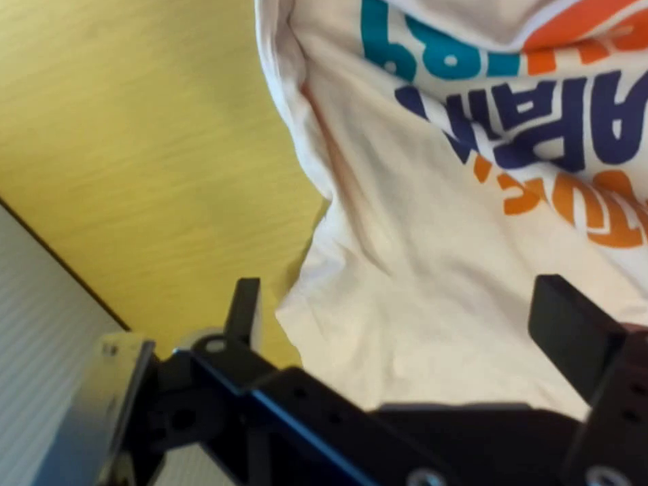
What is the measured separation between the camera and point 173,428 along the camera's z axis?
0.113 m

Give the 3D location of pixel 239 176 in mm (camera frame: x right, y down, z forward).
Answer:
(-45, -36, 265)

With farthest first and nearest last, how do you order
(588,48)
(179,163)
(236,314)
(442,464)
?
1. (179,163)
2. (588,48)
3. (236,314)
4. (442,464)

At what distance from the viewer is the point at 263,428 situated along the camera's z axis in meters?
0.093

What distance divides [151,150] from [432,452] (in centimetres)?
22.9

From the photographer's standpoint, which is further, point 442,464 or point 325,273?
point 325,273

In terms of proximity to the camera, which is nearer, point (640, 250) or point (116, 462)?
point (116, 462)

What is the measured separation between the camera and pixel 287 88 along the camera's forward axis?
229 mm

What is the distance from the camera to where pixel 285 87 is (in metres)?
0.229

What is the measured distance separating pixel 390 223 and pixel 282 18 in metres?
0.113

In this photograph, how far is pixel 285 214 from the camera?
0.272m

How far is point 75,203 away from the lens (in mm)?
286

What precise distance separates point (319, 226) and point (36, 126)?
0.163 metres

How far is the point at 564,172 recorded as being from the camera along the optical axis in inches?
9.47

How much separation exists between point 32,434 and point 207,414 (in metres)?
0.176

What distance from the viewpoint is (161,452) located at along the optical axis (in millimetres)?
113

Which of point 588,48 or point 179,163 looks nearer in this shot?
point 588,48

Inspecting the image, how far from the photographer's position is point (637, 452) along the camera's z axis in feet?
0.248

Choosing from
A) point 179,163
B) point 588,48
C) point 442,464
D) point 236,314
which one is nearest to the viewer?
point 442,464

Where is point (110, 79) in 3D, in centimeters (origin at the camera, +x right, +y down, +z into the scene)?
(-10.9, -8.3, 25.1)

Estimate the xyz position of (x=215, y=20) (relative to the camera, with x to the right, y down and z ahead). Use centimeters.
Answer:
(-5.1, -10.5, 23.3)

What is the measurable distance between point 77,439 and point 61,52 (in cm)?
22.7

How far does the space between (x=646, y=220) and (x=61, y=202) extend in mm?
307
